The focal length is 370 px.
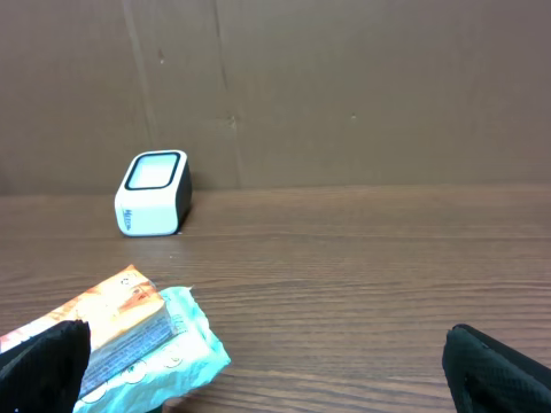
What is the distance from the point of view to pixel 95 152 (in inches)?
26.23

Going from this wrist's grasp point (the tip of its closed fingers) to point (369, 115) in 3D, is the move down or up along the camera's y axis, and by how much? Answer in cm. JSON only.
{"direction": "up", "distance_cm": 17.2}

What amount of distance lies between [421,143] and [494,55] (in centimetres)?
14.7

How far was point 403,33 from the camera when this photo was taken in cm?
50.9

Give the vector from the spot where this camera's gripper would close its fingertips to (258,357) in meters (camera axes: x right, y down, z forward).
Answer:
(-0.012, 0.095, 0.225)

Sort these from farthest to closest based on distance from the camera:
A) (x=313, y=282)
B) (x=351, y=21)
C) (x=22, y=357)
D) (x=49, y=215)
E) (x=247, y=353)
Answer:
(x=49, y=215), (x=351, y=21), (x=313, y=282), (x=247, y=353), (x=22, y=357)

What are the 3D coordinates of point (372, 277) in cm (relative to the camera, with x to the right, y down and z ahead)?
(10.4, 7.6, 40.3)

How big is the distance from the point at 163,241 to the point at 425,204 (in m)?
0.376

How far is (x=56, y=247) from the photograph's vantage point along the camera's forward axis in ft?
1.724

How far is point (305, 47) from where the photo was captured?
1.758ft

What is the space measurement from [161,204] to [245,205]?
13.9cm

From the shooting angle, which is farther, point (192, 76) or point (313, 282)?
point (192, 76)

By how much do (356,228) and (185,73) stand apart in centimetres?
35.3

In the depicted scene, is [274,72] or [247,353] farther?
[274,72]

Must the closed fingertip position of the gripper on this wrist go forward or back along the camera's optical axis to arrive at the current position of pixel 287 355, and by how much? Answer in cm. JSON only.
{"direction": "forward", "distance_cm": 22.5}

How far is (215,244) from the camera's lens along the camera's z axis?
49.4 centimetres

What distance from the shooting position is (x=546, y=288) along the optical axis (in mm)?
364

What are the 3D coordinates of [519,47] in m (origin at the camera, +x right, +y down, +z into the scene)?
(0.324, -0.211, 0.496)

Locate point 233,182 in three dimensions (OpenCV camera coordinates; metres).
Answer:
(-0.073, -0.041, 0.649)

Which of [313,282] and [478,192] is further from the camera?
[478,192]

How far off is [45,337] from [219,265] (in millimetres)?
372

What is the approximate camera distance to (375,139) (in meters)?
0.580

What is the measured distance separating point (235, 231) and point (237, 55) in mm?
263

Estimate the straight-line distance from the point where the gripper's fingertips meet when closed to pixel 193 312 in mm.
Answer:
142

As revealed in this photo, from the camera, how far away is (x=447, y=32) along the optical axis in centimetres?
50.1

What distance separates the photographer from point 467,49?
19.93 inches

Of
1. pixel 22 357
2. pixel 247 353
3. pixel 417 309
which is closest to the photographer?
pixel 22 357
